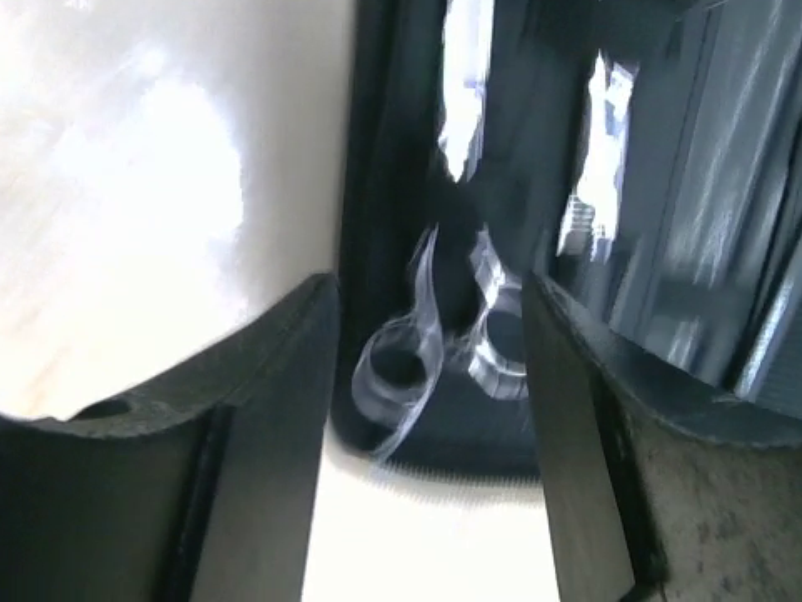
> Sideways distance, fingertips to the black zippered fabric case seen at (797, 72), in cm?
Roughly 9.8 centimetres right.
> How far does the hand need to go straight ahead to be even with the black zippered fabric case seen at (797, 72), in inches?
About 2.3 inches, forward only.
